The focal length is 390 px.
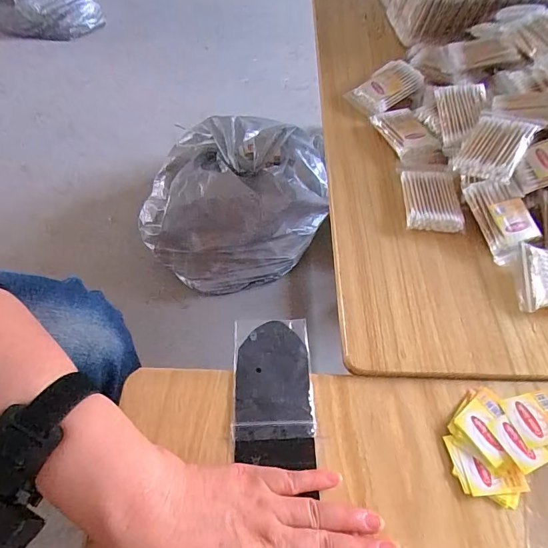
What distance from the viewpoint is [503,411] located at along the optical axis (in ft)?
1.006

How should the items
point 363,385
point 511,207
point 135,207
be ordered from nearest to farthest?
1. point 363,385
2. point 511,207
3. point 135,207

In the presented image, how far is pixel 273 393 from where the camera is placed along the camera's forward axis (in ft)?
1.014

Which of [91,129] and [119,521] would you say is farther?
[91,129]

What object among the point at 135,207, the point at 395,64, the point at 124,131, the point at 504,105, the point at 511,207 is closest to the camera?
the point at 511,207

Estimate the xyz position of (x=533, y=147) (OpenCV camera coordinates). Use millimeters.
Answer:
(264, -129, 397)

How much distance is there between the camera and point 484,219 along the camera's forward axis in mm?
387

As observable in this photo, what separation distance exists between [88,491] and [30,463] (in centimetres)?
4.3

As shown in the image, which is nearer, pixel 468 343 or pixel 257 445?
pixel 257 445

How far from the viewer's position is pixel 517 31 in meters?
0.488

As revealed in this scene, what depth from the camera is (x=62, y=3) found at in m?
1.405

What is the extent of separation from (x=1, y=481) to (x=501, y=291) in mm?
412

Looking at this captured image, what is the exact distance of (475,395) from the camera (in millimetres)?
315

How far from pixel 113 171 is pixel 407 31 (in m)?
0.866

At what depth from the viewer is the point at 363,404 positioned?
31.1 centimetres

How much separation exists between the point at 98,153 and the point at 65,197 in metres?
0.174

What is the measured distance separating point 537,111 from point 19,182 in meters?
1.295

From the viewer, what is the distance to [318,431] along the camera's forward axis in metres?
0.298

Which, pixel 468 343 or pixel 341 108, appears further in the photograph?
pixel 341 108

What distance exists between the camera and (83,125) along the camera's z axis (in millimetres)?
1256

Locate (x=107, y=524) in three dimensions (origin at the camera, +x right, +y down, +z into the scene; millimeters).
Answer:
(-90, 136, 211)

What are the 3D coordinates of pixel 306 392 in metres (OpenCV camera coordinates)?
(0.026, 0.094, 0.312)

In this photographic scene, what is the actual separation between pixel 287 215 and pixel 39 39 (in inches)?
53.09
